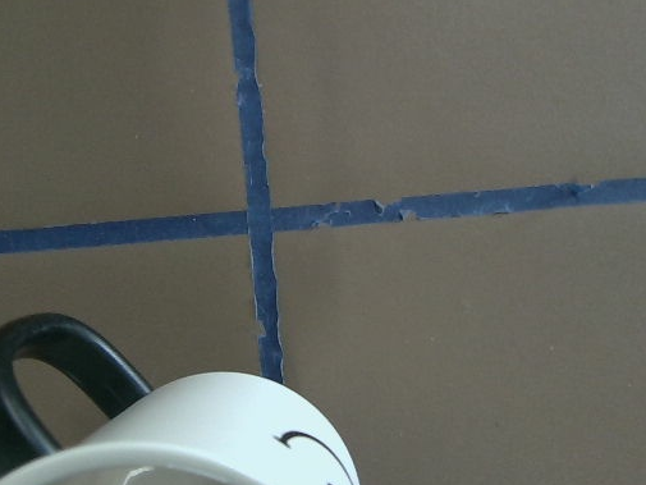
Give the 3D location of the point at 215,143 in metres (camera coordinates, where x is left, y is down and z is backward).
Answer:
(0.044, -0.041, -0.247)

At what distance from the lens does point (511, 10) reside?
244mm

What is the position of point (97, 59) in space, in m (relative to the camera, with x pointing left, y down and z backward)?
(0.094, -0.076, -0.249)

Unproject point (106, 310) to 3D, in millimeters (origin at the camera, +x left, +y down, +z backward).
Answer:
(90, 28, -246)

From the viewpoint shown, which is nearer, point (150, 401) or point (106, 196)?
point (150, 401)

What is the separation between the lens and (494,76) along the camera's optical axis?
24.3cm

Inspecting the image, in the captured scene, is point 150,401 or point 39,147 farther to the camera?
point 39,147

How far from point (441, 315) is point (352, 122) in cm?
8.7

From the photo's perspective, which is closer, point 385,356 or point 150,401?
point 150,401

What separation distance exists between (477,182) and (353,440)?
0.117 meters

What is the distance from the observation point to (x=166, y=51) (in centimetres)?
24.8

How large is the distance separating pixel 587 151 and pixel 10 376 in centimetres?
21.8

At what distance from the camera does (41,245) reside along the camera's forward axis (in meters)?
0.248

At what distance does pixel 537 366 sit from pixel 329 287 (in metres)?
0.090

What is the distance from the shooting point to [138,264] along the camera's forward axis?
24.6 centimetres

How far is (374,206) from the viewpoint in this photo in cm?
24.3

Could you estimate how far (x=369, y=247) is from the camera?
0.243m

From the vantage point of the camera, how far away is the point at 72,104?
0.249 metres

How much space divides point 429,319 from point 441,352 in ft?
0.047

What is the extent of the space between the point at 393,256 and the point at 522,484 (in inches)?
4.16

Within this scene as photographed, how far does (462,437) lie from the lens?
240mm
